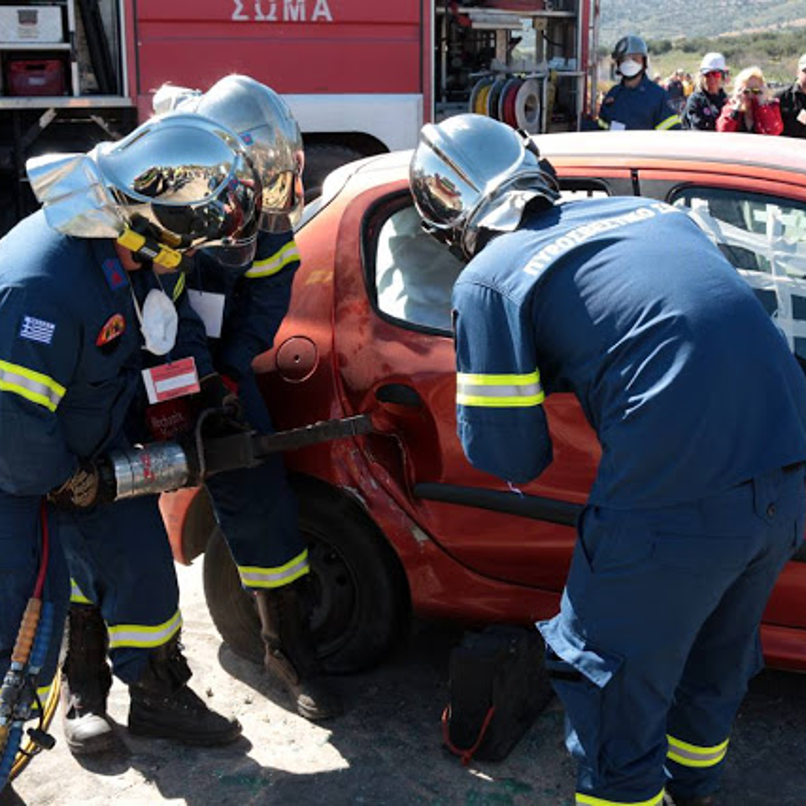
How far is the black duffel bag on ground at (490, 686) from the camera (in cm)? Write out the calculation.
Endpoints: (497, 625), (497, 762)
Actual size ≈ 34.4 cm
Size in pixels = 762 − 625 = 137 px
Focal length ≈ 1290 px
Depth = focal length × actual size / size in pixels = 1290 × 34.4 / 137 = 323.9 cm
